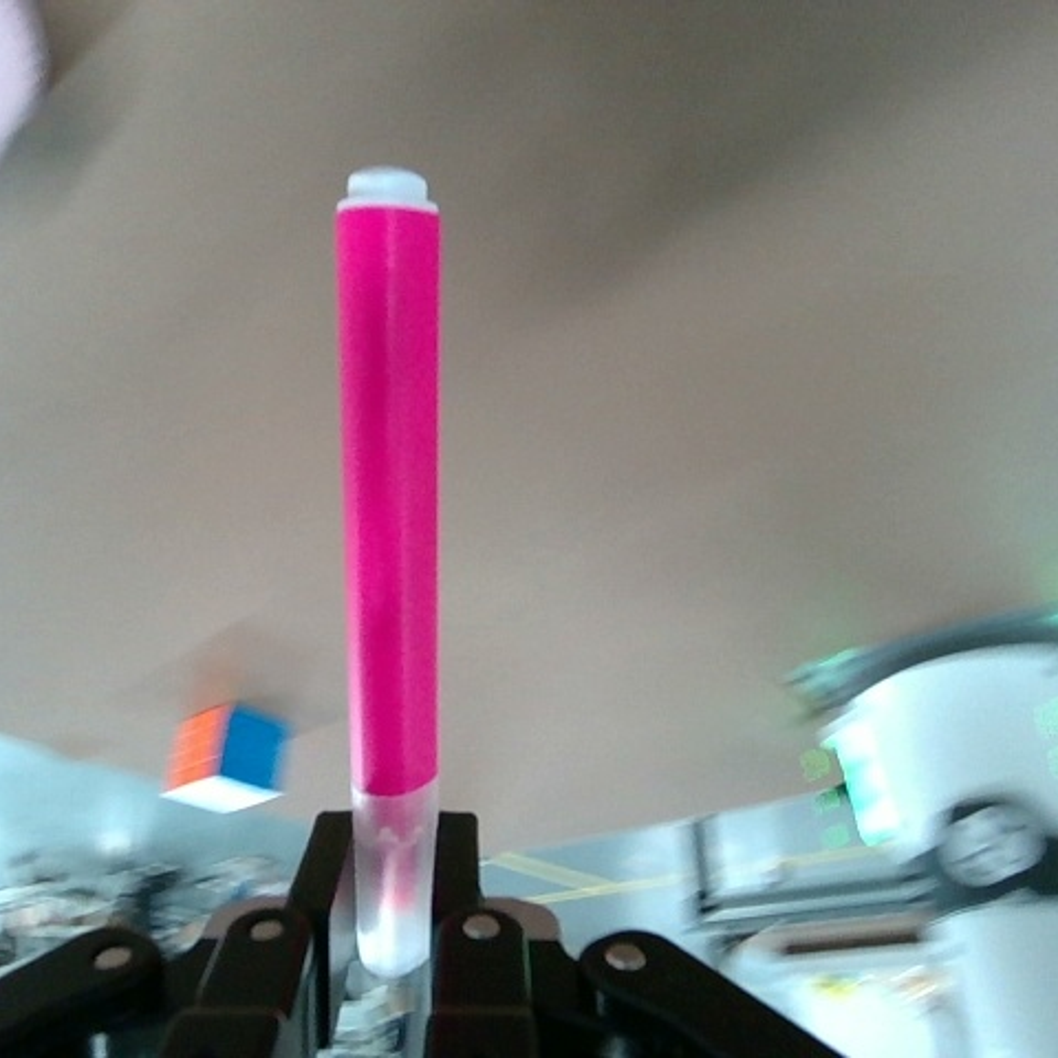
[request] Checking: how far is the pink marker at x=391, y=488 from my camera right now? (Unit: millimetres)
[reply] Maybe 115 millimetres.
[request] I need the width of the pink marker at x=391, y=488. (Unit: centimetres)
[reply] Close to 1.3 centimetres.
